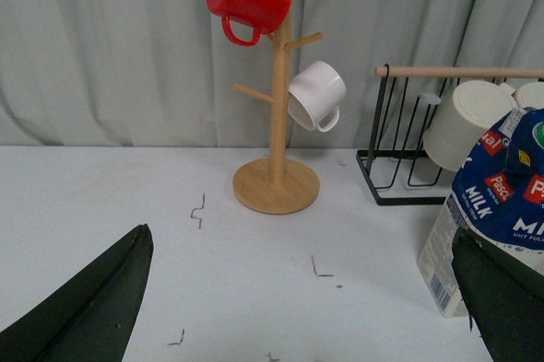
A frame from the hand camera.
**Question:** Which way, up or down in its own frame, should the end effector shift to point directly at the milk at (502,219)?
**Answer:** down

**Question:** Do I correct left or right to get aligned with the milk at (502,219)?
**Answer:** right

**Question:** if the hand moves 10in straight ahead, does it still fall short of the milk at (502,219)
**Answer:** no

